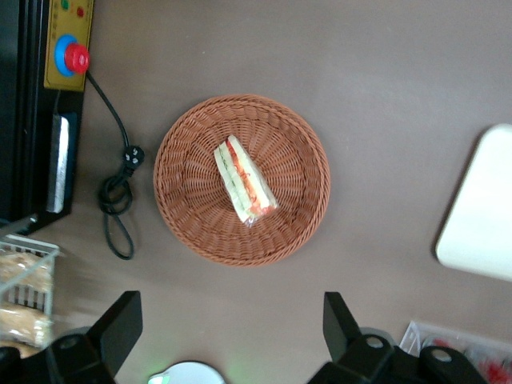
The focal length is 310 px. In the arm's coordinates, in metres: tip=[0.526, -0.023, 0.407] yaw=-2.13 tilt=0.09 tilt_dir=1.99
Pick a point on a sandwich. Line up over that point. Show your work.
Sandwich: at (244, 180)
Spot straight below the gripper: (258, 183)
Error right in the picture ~ -0.022 m
Error up in the picture ~ 0.003 m
Picture right, in the arm's axes = (cos(yaw), sin(yaw)) = (cos(-2.13), sin(-2.13)) = (-0.531, -0.848)
Picture up, in the arm's axes = (-sin(yaw), cos(yaw)) = (0.848, -0.531)
Move = error right * picture right + error up * picture up = -0.022 * (-0.531, -0.848) + 0.003 * (0.848, -0.531) = (0.014, 0.017) m
Goal = tip + move = (0.526, -0.023) + (0.014, 0.017) = (0.540, -0.006) m
Length of the move = sqrt(0.014**2 + 0.017**2) = 0.022 m
Lined up to begin with (within 0.02 m)? 0.022 >= 0.02, so no
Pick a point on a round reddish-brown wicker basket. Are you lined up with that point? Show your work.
Round reddish-brown wicker basket: at (192, 200)
Spot straight below the gripper: (258, 183)
Error right in the picture ~ -0.125 m
Error up in the picture ~ -0.050 m
Picture right, in the arm's axes = (cos(yaw), sin(yaw)) = (cos(-2.13), sin(-2.13)) = (-0.531, -0.848)
Picture up, in the arm's axes = (-sin(yaw), cos(yaw)) = (0.848, -0.531)
Move = error right * picture right + error up * picture up = -0.125 * (-0.531, -0.848) + (-0.050) * (0.848, -0.531) = (0.024, 0.133) m
Goal = tip + move = (0.526, -0.023) + (0.024, 0.133) = (0.550, 0.110) m
Length of the move = sqrt(0.024**2 + 0.133**2) = 0.135 m
Lined up (within 0.02 m)? 0.135 >= 0.02, so no
